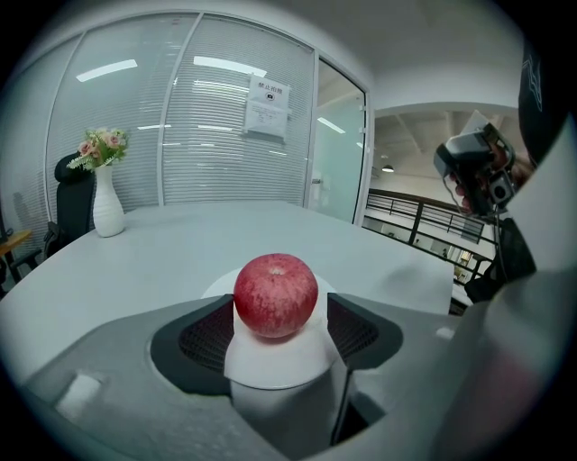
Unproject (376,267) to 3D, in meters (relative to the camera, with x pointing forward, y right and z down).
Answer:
(0.226, 0.168, 0.073)

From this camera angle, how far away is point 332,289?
0.505 feet

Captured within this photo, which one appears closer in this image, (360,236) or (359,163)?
(360,236)

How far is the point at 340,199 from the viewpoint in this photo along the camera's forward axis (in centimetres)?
180.6

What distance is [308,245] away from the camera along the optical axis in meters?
0.309

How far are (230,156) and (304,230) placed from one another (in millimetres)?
788

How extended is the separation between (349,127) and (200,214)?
6.595 ft

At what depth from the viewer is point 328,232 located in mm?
404

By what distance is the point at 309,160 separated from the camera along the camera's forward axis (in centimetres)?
111.5

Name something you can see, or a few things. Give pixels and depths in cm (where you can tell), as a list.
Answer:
- plate (280,357)
- apple (276,296): 8.2 cm

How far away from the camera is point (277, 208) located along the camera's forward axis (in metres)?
0.723

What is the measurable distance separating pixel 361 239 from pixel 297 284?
1.122 feet

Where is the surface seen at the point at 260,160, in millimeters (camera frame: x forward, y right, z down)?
(927, -202, -507)

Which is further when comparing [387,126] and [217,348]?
[387,126]

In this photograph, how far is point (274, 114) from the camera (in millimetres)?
843

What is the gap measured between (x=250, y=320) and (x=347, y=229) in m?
0.445

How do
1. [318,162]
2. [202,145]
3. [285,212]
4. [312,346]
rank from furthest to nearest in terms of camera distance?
[318,162], [202,145], [285,212], [312,346]

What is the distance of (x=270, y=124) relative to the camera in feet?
2.821
